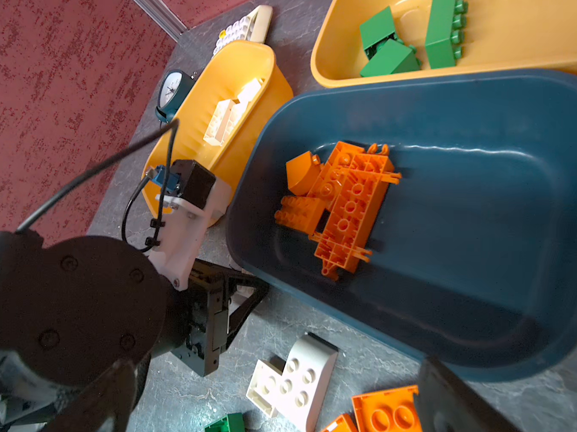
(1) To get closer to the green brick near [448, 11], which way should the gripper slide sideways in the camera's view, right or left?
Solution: Right.
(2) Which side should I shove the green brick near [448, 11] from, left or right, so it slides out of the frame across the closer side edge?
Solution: Left.
